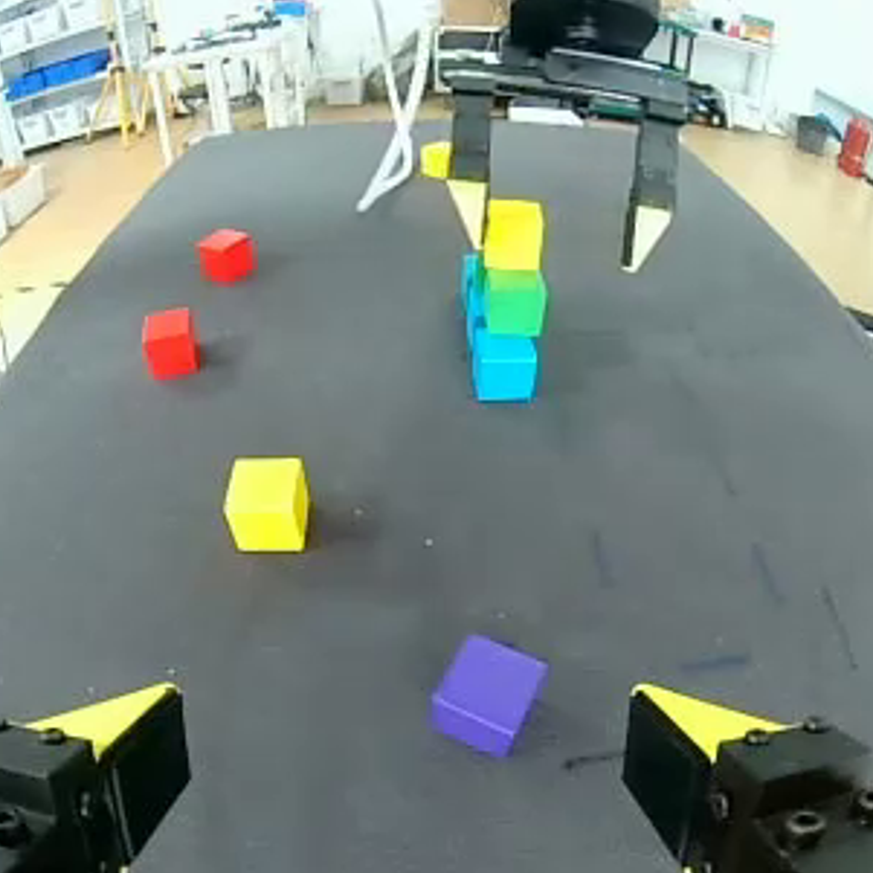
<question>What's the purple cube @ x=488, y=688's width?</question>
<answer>2.9 cm</answer>
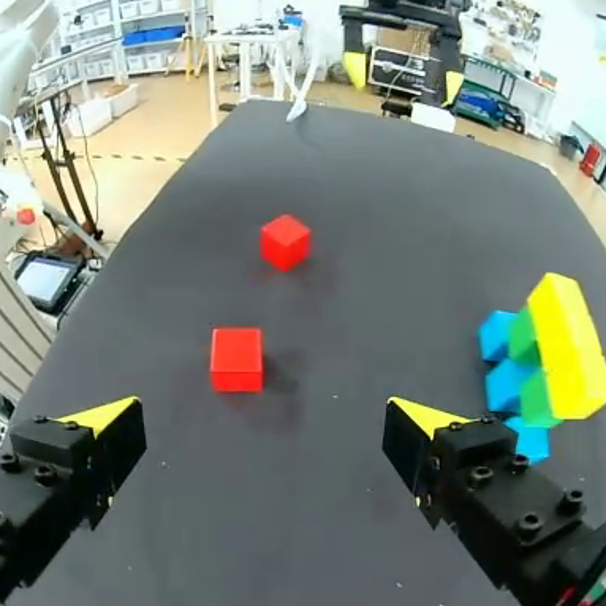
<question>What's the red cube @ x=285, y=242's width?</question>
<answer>4.0 cm</answer>
